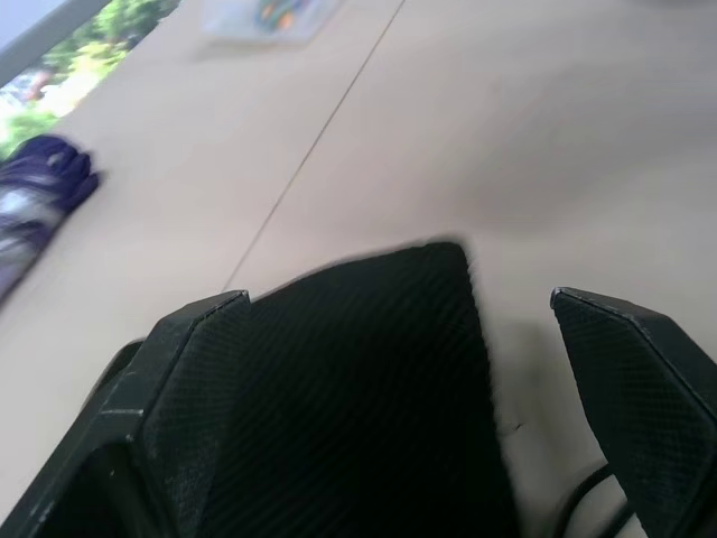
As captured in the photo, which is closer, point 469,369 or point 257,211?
point 469,369

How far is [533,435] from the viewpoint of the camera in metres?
0.104

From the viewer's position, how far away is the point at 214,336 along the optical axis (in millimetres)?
78

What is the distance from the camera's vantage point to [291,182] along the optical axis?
0.229m

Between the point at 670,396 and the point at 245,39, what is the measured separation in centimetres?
40.3

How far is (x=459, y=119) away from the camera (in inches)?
8.15

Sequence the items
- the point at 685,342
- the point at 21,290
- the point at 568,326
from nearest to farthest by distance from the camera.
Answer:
1. the point at 685,342
2. the point at 568,326
3. the point at 21,290

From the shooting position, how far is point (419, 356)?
10.8 cm

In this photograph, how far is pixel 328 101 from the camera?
0.868 feet

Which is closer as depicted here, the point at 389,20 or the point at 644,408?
the point at 644,408

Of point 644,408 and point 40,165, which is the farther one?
point 40,165

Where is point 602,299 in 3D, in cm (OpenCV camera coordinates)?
(4.8, 0.6, 8.7)

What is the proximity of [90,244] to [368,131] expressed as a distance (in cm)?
18.7

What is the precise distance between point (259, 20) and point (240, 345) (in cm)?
37.0

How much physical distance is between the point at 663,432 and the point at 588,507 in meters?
0.047

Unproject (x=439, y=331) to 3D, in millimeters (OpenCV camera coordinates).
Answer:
(20, 15, 110)

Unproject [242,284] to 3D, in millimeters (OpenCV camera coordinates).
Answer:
(-51, 7, 196)

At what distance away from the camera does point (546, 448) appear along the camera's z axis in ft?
0.340

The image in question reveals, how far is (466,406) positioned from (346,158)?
0.152 metres

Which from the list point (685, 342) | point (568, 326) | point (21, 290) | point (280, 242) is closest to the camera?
point (685, 342)

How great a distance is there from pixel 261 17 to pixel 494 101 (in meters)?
0.265

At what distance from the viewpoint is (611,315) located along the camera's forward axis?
79mm

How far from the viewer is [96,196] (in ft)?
1.033
